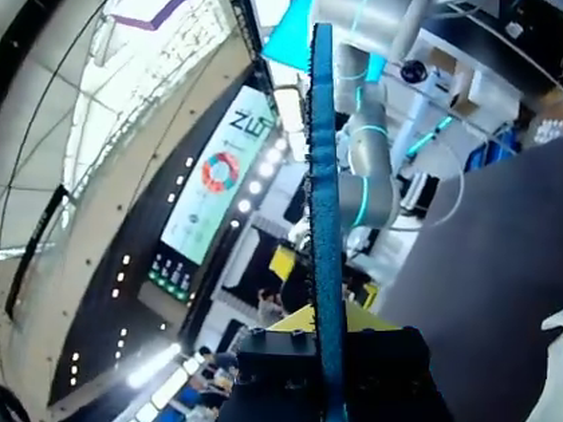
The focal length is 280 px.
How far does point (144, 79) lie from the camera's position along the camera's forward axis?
467.8 cm

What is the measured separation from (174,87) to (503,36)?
18.937 ft

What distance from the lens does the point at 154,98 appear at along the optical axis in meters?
5.12

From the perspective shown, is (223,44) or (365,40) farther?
(223,44)

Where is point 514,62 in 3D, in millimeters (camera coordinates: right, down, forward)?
(1607, -1063, 1295)

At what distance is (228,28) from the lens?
514.1 centimetres

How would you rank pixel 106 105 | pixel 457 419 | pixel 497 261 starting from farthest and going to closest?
pixel 106 105
pixel 497 261
pixel 457 419

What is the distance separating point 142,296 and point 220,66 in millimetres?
6089

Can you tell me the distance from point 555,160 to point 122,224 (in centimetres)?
667.9

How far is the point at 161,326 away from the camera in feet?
22.11

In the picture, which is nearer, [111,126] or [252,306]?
[111,126]

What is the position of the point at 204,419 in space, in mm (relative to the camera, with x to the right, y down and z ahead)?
(-1798, 4244, 4508)

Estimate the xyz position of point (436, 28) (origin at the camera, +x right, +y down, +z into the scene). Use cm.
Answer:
(98.9, -123.3, 140.3)

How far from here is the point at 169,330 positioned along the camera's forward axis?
672.2cm

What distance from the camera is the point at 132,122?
505.4 centimetres

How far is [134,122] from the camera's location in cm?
509.6

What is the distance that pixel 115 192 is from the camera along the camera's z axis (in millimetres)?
5303

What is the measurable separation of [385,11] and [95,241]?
256.36 inches

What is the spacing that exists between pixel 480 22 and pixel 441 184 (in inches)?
49.19

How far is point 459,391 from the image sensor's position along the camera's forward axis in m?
0.37

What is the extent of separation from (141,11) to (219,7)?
3713 mm

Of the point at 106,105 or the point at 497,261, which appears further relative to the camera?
the point at 106,105

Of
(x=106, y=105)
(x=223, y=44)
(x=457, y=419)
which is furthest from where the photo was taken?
(x=223, y=44)
